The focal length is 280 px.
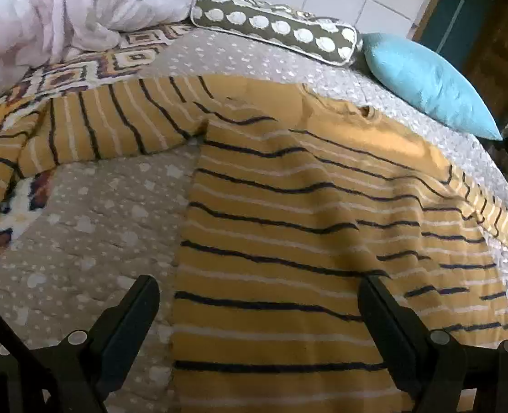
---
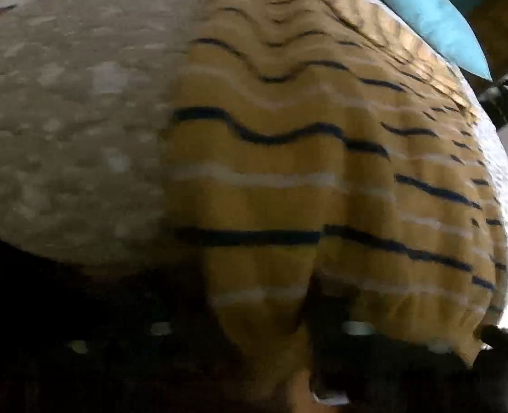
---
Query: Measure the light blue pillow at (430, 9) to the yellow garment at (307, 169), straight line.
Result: 68.7 centimetres.
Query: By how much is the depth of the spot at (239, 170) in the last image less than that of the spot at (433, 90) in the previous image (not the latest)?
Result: 41.5 centimetres.
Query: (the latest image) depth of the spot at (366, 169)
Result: 10.3 centimetres.
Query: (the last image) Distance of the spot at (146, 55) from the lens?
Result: 10.4 centimetres.
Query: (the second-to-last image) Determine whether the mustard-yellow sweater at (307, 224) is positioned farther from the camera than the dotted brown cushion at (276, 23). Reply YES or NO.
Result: NO.
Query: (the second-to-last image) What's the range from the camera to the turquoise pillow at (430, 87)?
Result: 50.3 centimetres.
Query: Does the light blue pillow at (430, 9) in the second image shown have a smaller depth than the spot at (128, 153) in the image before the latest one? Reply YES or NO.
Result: NO.
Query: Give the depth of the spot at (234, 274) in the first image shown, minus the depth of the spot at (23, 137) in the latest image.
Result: 10.7 centimetres.
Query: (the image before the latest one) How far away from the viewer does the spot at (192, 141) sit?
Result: 27.4 centimetres.
